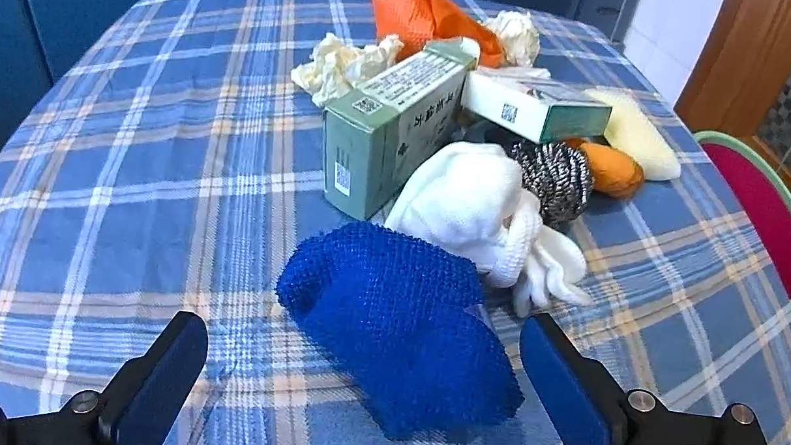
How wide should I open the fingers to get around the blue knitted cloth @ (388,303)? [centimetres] 5.3 cm
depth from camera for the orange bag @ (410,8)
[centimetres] 22.5 cm
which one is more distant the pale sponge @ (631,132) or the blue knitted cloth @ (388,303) The pale sponge
